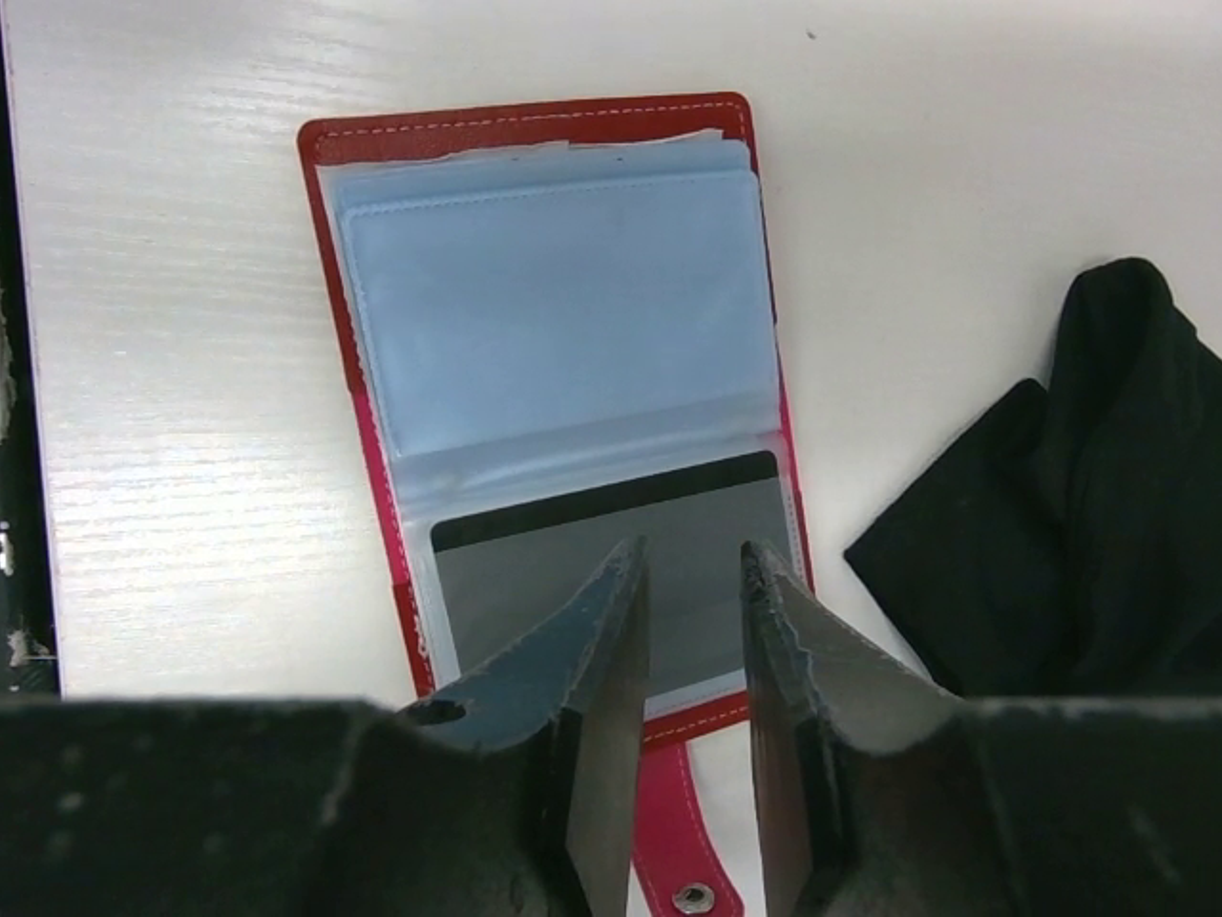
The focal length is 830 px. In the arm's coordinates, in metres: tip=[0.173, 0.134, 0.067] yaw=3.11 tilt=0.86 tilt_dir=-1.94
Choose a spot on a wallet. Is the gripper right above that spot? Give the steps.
Wallet: at (541, 230)
Going straight down, the gripper lands at: (619, 515)
Offset right in the picture ≈ -0.018 m
Offset up in the picture ≈ 0.065 m
Picture right, in the arm's axes = (cos(yaw), sin(yaw)) = (cos(3.11), sin(3.11)) = (-1.000, 0.032)
Picture up, in the arm's axes = (-sin(yaw), cos(yaw)) = (-0.032, -1.000)
Move = offset right × picture right + offset up × picture up = -0.018 × (-1.000, 0.032) + 0.065 × (-0.032, -1.000) = (0.016, -0.066) m
Goal = tip + move = (0.173, 0.134) + (0.016, -0.066) = (0.189, 0.068) m
Length of the move = √(0.016² + (-0.066)²) = 0.068 m
Lined up (within 0.02 m)? 0.068 ≥ 0.02, so no
